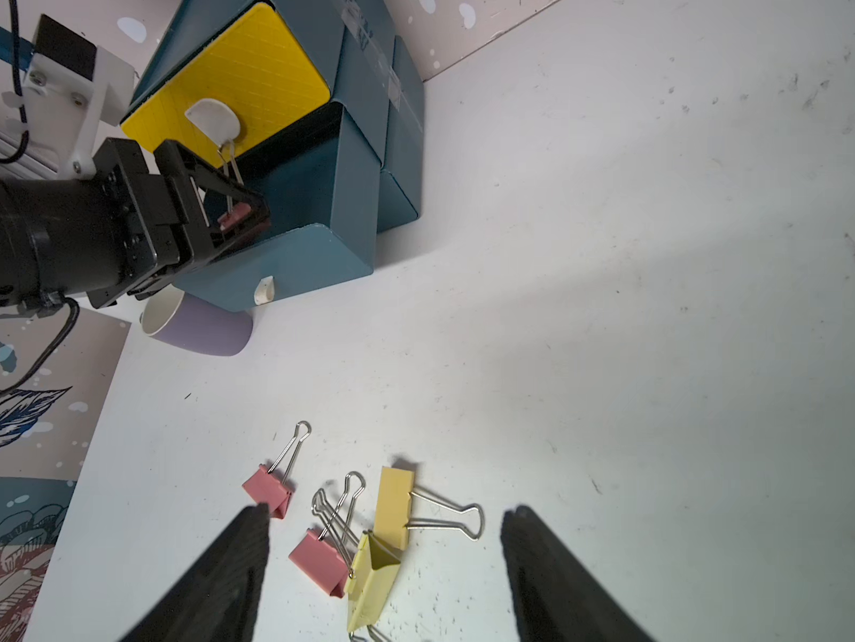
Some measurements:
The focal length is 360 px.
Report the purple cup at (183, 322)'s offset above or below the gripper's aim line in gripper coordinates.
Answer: The up/down move of the end effector in its own frame that lines it up with the purple cup at (183, 322) is 0.093 m down.
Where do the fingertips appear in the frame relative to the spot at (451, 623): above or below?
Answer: In the frame, the fingertips are above the spot at (451, 623).
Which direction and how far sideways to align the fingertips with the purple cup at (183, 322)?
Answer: 0.222 m left to line up with the purple cup at (183, 322).
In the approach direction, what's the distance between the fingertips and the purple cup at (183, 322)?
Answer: Approximately 0.288 m.
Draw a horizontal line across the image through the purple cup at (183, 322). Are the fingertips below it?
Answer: Yes.
